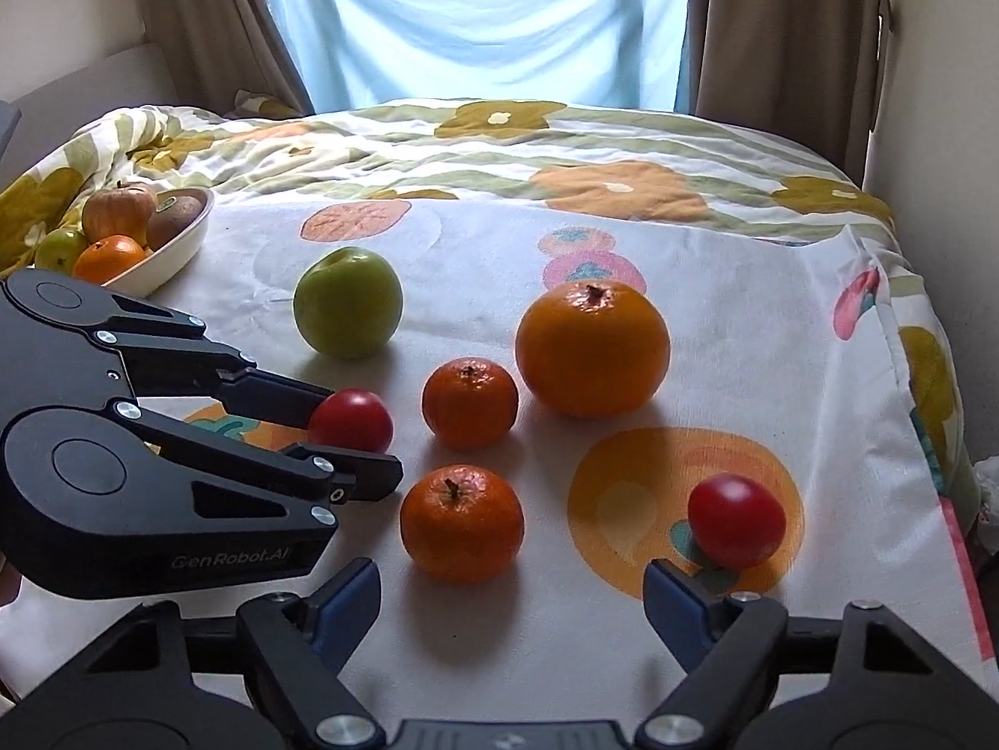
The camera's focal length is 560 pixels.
### Of the statements the kiwi is nearer or the green apple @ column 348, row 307 is nearer, regarding closeness to the lens, which one is an error?
The kiwi is nearer

### Suppose the green apple is pushed on its right side, camera view. Does it slide toward the kiwi?
Yes

### If I flick the green apple sideways toward whichever left-or-right border of the image is closest, does it go right or left?
Left

### Which side of the kiwi would you tap to send it away from the middle of the picture, left or right?
Right

### Which half of the picture (right or left) would you mask so that the part of the bowl @ column 139, row 280 stays visible?
Right

### Which of the orange @ column 593, row 345 or the kiwi could a straight wire from the camera reach only using the longer length?
The kiwi

